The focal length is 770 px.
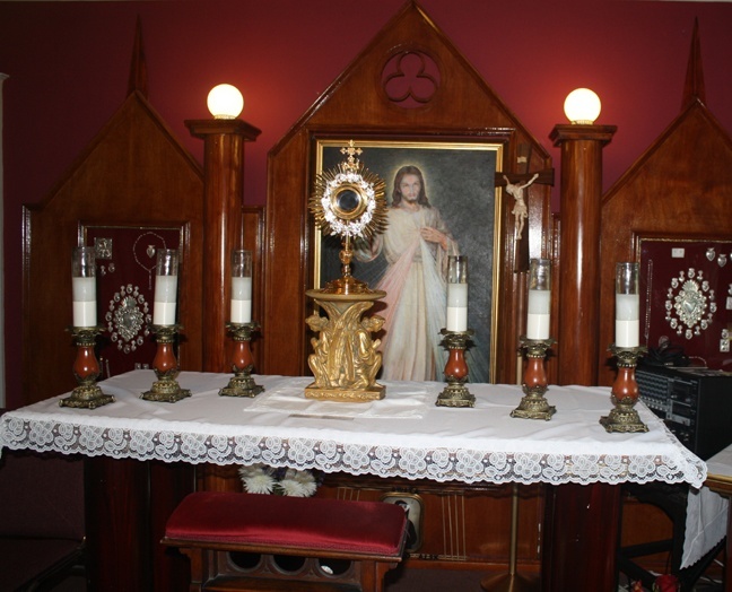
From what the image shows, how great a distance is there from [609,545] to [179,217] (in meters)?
3.01

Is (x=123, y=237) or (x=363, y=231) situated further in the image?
(x=123, y=237)

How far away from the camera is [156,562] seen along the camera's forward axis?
3391mm

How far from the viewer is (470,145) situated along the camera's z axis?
14.6ft

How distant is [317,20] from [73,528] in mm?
3216

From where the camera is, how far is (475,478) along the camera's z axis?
2.68m

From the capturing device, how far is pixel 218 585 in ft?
9.31

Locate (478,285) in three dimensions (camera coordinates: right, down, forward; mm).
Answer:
(652, -62, 4484)

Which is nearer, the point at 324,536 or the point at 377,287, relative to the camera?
the point at 324,536

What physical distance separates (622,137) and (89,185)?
3.24 m

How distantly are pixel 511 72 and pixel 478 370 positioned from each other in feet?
5.93

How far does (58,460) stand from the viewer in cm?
332

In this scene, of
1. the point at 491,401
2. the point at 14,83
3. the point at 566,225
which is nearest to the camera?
the point at 491,401

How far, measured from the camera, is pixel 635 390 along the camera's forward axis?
9.30ft

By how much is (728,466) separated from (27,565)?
284cm

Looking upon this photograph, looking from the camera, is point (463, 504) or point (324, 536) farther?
point (463, 504)

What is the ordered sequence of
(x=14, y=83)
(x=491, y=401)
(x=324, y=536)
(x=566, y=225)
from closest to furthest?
(x=324, y=536) < (x=491, y=401) < (x=566, y=225) < (x=14, y=83)

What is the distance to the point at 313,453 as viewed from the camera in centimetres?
274

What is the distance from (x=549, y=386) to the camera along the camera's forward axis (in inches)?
141

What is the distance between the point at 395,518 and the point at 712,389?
5.55 feet

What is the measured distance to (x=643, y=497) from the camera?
12.4 feet

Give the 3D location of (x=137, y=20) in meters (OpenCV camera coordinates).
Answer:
(-1.43, -1.72, 4.84)

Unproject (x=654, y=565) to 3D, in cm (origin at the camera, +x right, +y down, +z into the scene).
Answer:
(166, 155, 444)
